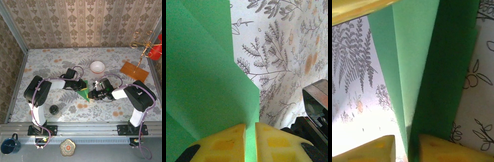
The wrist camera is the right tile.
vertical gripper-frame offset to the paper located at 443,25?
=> Just 5.6 cm up.
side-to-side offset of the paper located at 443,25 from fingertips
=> 1.3 cm right, approximately.
